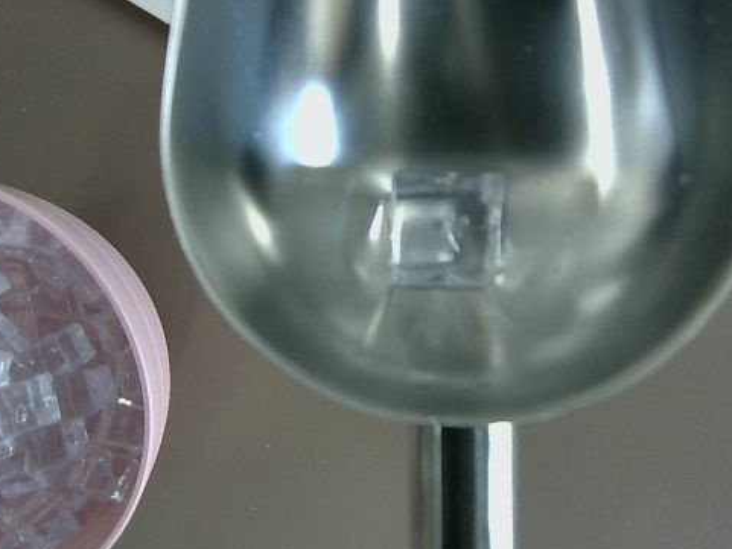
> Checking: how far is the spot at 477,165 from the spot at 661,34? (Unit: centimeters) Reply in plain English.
The distance of the spot at 477,165 from the spot at 661,34 is about 4.2 cm.
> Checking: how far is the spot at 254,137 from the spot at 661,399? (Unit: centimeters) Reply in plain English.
The distance of the spot at 254,137 from the spot at 661,399 is about 31.2 cm.
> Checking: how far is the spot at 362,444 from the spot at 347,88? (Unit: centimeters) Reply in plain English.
The distance of the spot at 362,444 from the spot at 347,88 is about 28.8 cm.
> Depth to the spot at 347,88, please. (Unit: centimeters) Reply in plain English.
Judging by eye, the spot at 347,88 is 13.4 cm from the camera.
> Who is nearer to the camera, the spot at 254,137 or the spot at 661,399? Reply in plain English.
Of the spot at 661,399 and the spot at 254,137, the one nearer the lens is the spot at 254,137.
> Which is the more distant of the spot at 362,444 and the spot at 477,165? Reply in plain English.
Comparing the spot at 477,165 and the spot at 362,444, the more distant object is the spot at 362,444.
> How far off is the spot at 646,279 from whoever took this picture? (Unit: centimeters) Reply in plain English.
Relative to the camera, the spot at 646,279 sits at a depth of 13.0 cm.
